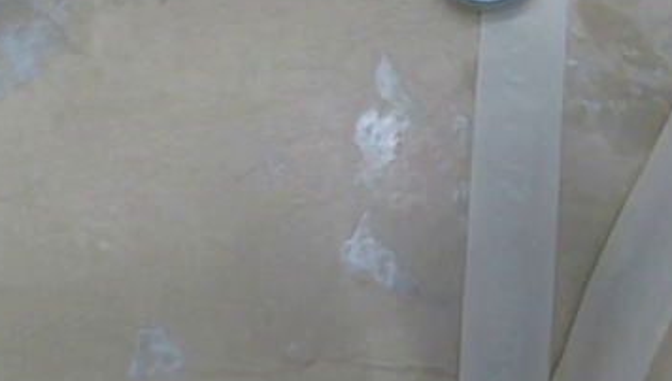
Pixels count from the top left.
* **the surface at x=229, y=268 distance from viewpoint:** 243 mm
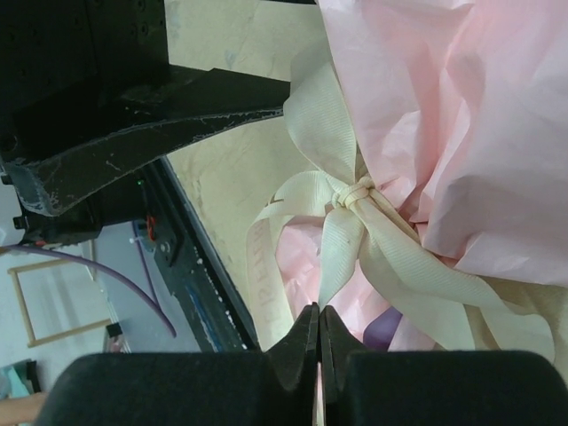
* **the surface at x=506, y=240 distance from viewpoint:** 105 mm
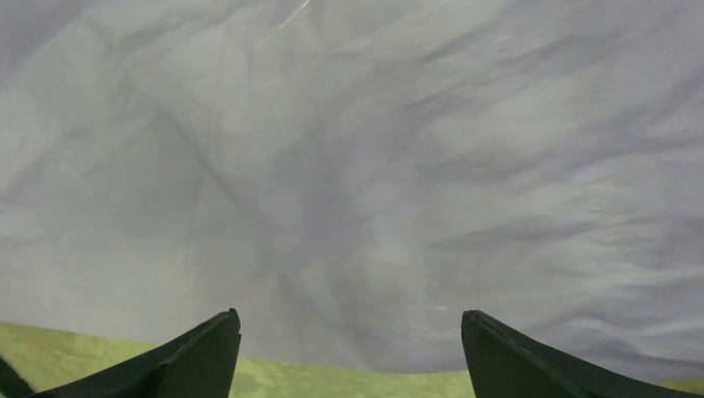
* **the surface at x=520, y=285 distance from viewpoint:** 210 mm
